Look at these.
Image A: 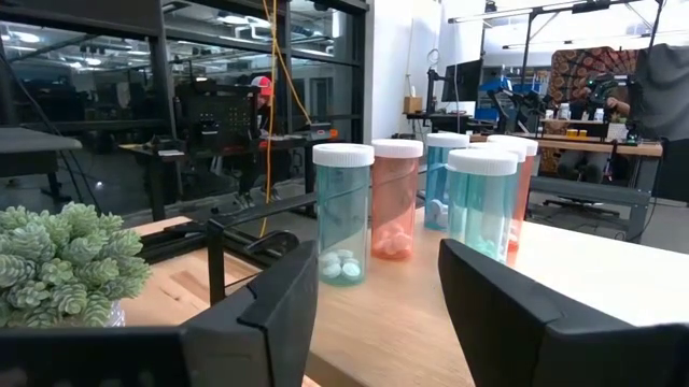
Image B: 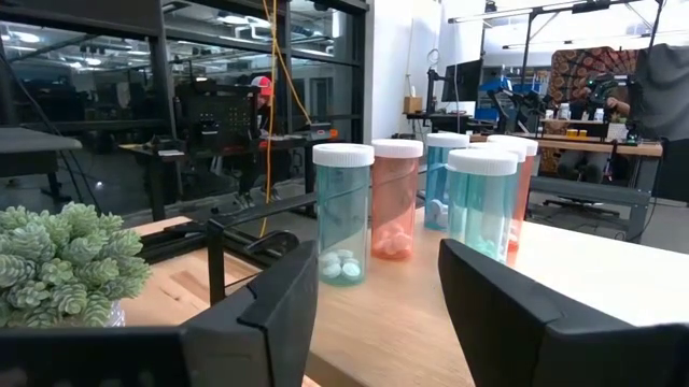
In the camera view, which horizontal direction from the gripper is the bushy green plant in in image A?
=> Left.
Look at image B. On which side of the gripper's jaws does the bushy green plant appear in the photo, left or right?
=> Left.
